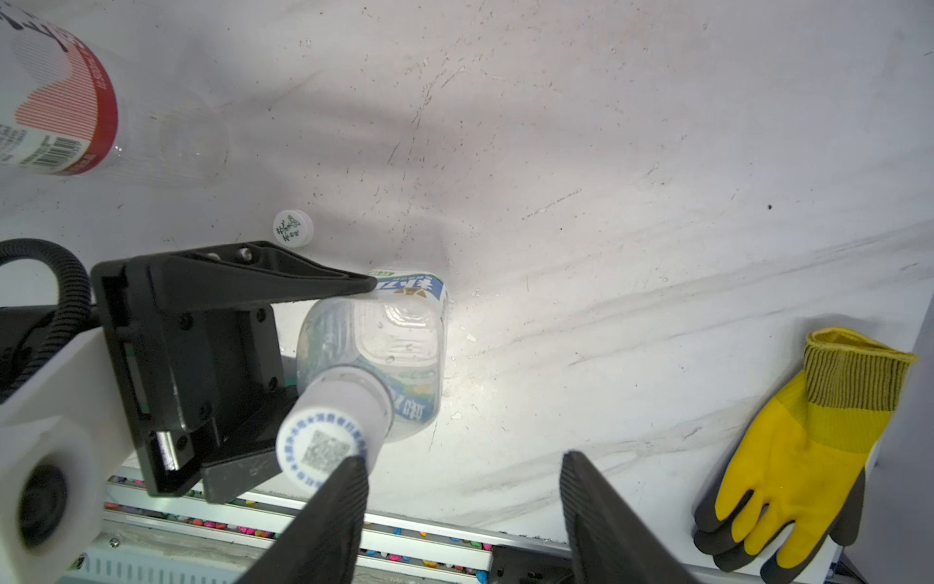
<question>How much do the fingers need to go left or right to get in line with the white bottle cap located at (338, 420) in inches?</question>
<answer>left by 1.5 inches</answer>
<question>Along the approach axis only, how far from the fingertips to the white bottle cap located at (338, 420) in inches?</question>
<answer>0.3 inches</answer>
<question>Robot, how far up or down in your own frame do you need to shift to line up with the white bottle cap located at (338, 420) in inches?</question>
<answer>up by 0.4 inches</answer>
